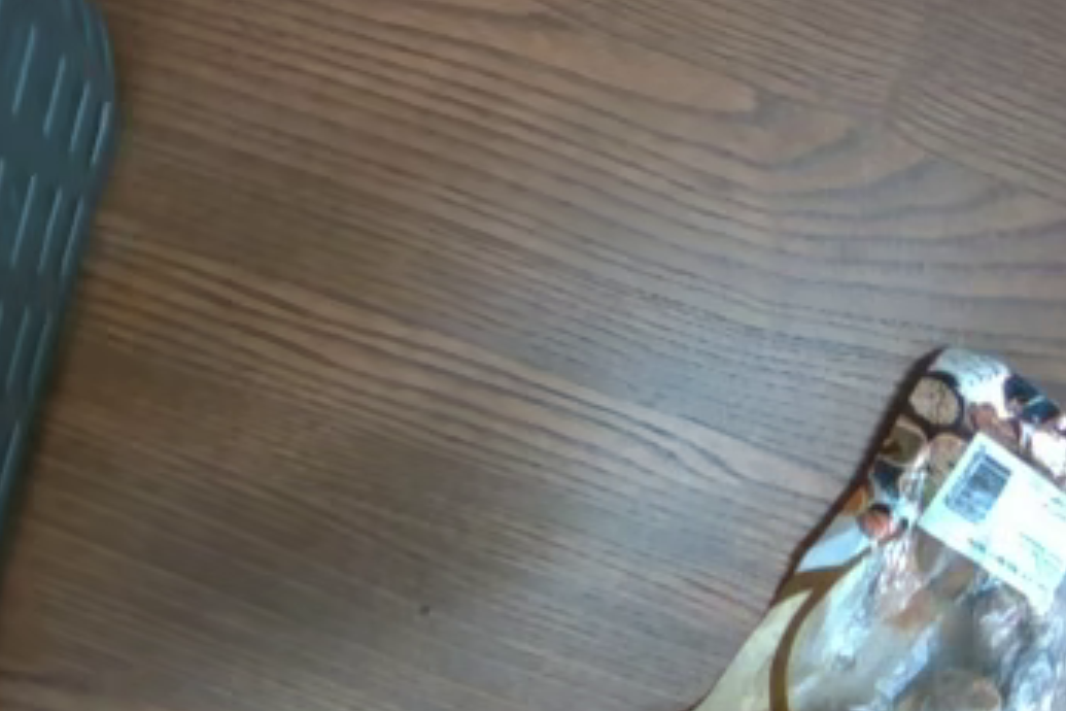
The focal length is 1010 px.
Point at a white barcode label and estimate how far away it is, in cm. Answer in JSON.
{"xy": [1005, 517], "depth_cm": 34.6}
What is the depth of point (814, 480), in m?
0.374
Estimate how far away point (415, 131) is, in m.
0.361
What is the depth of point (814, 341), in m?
0.371
